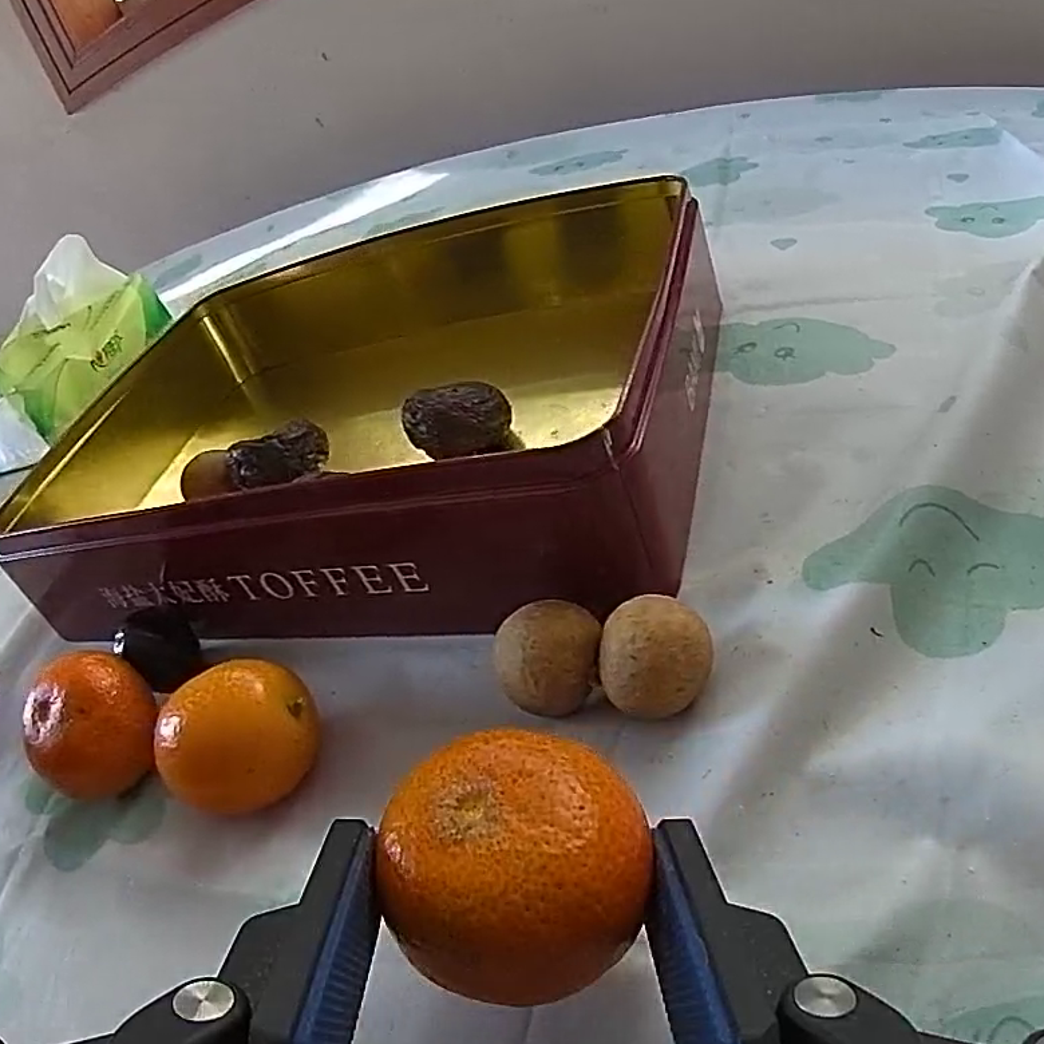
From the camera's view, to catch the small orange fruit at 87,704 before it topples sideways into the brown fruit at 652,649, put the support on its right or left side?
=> Right
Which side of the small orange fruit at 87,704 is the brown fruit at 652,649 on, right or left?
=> Right
